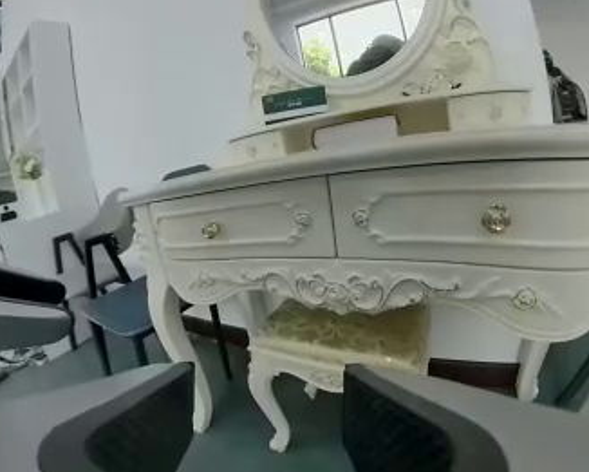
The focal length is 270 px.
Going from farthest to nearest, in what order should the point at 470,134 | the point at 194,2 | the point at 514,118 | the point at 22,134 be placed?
1. the point at 22,134
2. the point at 194,2
3. the point at 514,118
4. the point at 470,134

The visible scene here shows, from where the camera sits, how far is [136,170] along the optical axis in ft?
3.552

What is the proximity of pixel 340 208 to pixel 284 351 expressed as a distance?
1.058ft

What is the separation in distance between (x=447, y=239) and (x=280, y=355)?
385 mm

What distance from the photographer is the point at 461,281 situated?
1.007 feet

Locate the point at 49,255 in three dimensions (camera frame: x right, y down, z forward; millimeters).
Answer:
(-1266, 112, 1105)

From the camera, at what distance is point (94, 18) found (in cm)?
93.3

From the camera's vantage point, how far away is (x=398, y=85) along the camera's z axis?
57.5 centimetres

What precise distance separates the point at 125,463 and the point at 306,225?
35.0cm

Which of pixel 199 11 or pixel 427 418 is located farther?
pixel 199 11

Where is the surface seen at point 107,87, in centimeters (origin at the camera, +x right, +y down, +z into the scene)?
(-87.6, -70.6, 102.2)

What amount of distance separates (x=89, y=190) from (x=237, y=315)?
109.2cm

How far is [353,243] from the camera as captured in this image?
0.371 metres

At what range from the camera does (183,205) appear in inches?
18.19

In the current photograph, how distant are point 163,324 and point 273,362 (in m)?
0.293

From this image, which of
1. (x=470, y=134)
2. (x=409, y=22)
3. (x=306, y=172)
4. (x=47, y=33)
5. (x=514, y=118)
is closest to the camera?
(x=470, y=134)

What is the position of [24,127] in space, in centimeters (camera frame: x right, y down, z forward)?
(-162.5, -65.9, 113.4)

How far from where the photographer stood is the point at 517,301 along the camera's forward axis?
0.275 metres

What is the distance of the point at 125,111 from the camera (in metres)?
1.007

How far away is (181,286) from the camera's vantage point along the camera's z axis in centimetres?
53.4

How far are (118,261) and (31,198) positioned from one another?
0.873m

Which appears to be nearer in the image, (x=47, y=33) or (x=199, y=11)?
(x=199, y=11)

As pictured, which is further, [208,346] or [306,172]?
[208,346]
